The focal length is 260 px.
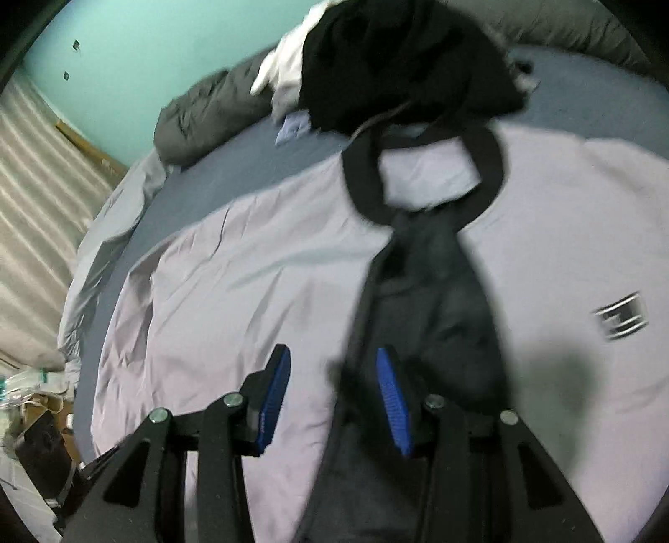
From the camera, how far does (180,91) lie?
78.1 centimetres

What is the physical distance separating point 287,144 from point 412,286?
0.390m

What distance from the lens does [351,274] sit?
0.211 metres

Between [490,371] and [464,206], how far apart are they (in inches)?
5.23

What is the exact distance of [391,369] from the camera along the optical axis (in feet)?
0.321

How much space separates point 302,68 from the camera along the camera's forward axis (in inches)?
10.84

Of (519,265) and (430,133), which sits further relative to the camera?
(430,133)

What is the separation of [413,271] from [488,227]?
0.236 ft

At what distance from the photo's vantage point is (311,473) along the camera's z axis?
0.481ft

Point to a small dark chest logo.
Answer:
(621,320)

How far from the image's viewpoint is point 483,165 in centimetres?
19.6

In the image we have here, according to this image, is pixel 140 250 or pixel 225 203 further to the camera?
pixel 140 250

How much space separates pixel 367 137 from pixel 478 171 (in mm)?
145

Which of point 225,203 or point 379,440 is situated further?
point 225,203

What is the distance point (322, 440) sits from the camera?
0.518ft

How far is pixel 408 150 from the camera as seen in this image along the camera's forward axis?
254 millimetres

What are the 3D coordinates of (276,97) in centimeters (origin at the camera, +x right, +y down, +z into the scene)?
(-12.8, -41.6, 44.5)

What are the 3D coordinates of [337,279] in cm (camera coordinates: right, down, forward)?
(0.3, -0.5, 21.5)
